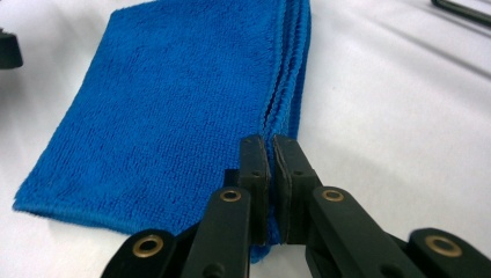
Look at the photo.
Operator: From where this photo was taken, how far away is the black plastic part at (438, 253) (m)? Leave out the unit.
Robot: 0.061
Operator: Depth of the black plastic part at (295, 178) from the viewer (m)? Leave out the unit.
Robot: 0.085
